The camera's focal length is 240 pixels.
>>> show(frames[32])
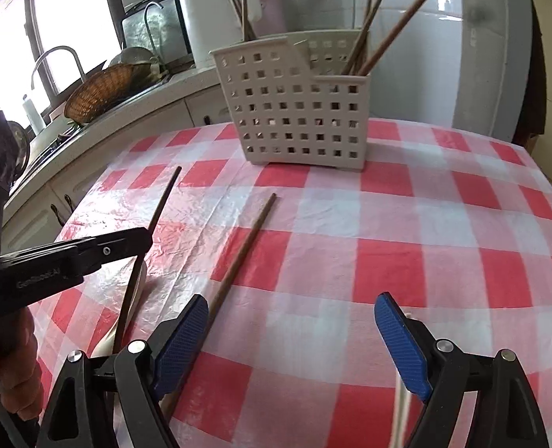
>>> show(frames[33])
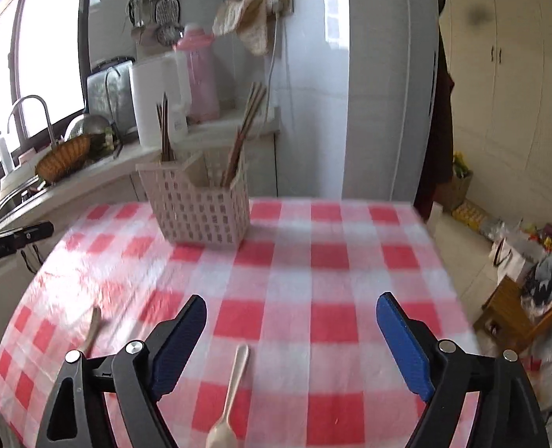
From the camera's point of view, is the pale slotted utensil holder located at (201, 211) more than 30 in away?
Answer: no
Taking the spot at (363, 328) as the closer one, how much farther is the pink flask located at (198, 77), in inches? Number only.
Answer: 15.7
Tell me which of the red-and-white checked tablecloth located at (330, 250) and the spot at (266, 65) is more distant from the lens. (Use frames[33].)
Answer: spot at (266, 65)
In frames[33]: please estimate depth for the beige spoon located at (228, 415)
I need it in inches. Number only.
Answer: 6.9
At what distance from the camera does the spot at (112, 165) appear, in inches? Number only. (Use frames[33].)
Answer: 20.3
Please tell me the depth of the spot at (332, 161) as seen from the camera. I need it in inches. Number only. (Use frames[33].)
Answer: 20.7
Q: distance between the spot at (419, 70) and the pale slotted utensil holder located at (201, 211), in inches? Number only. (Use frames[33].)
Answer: 21.9
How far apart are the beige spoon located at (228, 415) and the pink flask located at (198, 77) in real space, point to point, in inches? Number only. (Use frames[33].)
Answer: 32.5
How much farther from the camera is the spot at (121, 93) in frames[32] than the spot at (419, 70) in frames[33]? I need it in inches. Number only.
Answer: 2.5
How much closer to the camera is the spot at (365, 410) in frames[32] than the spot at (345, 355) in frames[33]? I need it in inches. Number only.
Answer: 4.6
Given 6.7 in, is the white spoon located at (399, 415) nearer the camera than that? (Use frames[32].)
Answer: yes
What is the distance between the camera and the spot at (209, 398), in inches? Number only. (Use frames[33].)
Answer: 7.5
